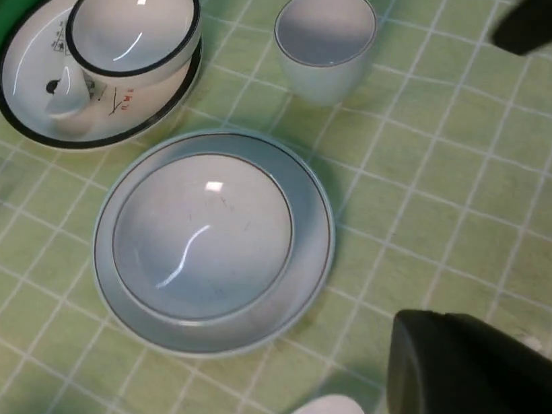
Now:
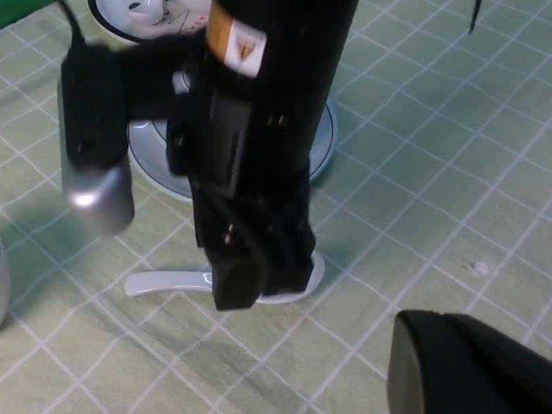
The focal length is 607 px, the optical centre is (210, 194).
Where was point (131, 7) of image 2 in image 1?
[50, 89]
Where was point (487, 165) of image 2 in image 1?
[507, 198]
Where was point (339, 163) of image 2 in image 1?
[343, 244]
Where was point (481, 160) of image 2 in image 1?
[499, 192]
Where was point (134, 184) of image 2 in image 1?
[124, 337]
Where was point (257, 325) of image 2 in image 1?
out of view
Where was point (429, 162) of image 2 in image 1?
[441, 212]
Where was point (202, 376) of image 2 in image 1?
out of view
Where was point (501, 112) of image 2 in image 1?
[506, 116]
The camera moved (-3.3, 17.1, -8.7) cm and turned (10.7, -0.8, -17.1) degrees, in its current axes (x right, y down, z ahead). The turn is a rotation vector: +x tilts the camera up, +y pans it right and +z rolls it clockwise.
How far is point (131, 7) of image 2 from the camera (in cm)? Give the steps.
Same point in image 1: (50, 89)
Lens distortion: small
Corrected for the turn = (50, 89) rotated by (-10.7, 0.8, 17.1) degrees = (83, 162)
Parallax in y = 162 - 7 = 155 px
Pixels from centre = 162 - 194 = -32 px
Depth = (focal length · move down - pixels from centre · move ahead) / parallax = (607 · 17.1 - (-32) · (-8.7)) / 155 = (10379.7 - 278.4) / 155 = 10101.3 / 155 = 65.2 cm
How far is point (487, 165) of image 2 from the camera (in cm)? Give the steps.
Same point in image 1: (507, 198)
Lens distortion: small
Corrected for the turn = (507, 198) rotated by (-10.7, 0.8, 17.1) degrees = (495, 405)
Parallax in y = 405 - 165 = 240 px
Pixels from centre = 405 - 194 = 211 px
Depth = (focal length · move down - pixels from centre · move ahead) / parallax = (607 · 17.1 - 211 · (-8.7)) / 240 = (10379.7 - (-1835.7)) / 240 = 12215.4 / 240 = 50.9 cm
